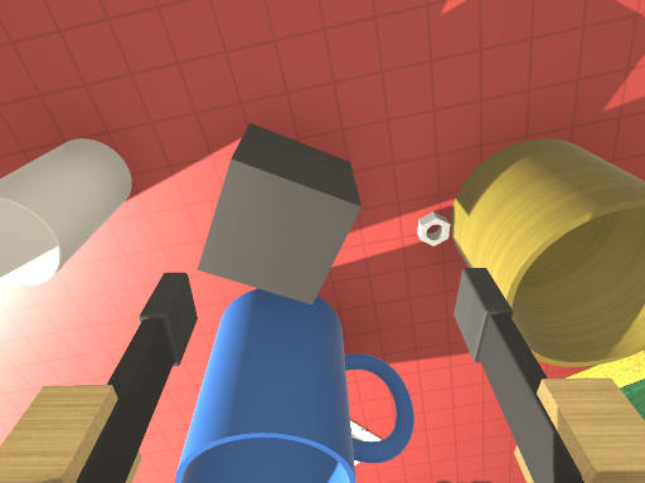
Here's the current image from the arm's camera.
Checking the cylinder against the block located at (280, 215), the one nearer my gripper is the block.
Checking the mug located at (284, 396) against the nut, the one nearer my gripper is the mug.
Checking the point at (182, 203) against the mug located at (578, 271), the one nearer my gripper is the point at (182, 203).
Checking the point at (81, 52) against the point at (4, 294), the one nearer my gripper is the point at (81, 52).
